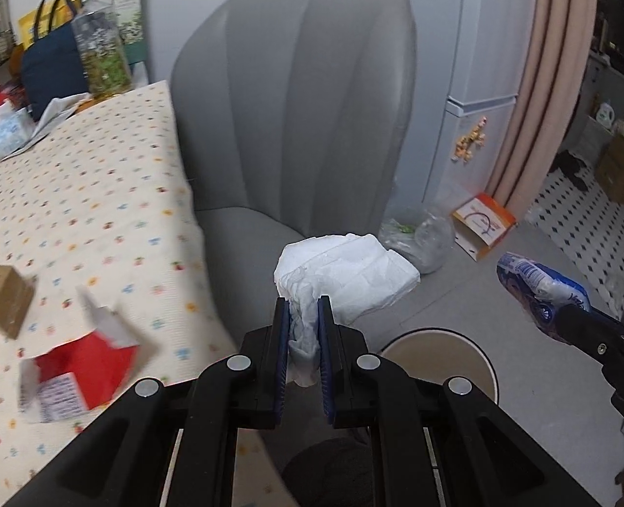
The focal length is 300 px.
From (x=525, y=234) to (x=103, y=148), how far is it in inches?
60.95

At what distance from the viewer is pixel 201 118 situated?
0.511 m

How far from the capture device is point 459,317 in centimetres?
93.6

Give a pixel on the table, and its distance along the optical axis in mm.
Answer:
(72, 192), 229 mm

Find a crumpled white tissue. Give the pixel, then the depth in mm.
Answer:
(343,271), 135 mm

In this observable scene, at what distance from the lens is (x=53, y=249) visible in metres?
0.182

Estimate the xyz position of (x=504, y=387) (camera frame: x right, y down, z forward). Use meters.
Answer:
(0.631, 0.452, 0.762)

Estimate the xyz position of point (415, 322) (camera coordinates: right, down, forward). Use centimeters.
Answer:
(34.2, 23.2, 93.6)

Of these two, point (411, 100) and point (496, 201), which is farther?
point (496, 201)

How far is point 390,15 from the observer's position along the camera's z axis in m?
0.278

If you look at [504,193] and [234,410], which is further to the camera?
[504,193]

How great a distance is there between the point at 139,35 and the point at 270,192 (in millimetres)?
621

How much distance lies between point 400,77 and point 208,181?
0.450 m

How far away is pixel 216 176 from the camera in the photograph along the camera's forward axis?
59.0cm

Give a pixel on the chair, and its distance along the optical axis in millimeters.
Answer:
[295, 113], 458 millimeters

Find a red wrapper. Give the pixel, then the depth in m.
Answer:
[87,364], 0.128 m

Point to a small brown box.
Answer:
(4, 301)

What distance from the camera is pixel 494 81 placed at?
0.694 meters

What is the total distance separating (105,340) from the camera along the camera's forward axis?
0.138m

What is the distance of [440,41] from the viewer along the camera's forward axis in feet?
2.046

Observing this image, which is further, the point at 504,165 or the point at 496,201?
the point at 496,201

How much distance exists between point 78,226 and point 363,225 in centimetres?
33.2
